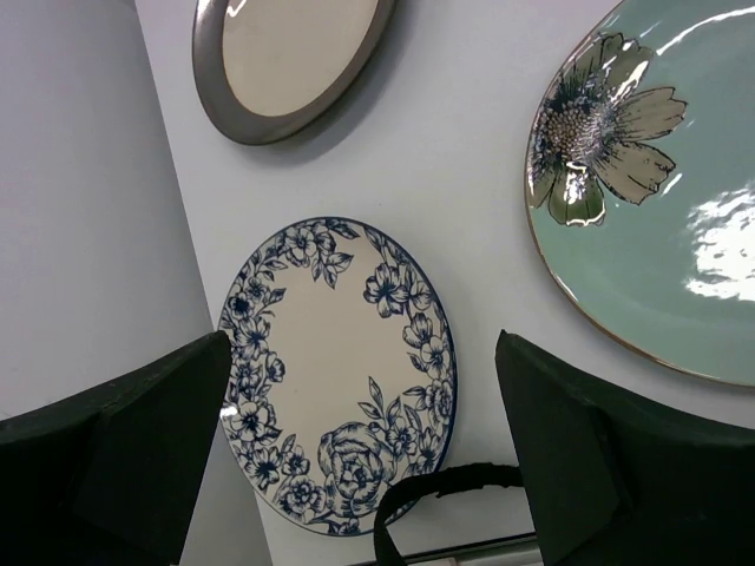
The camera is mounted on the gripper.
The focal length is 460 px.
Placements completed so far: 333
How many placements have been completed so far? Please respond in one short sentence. A total of 333 placements have been completed so far.
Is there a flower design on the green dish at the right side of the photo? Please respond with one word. Yes
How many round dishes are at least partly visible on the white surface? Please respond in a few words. Three round dishes
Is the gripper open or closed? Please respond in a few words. It is open.
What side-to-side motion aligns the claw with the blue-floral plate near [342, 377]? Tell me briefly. Roughly 0.020 m left for the blue-floral plate near [342, 377].
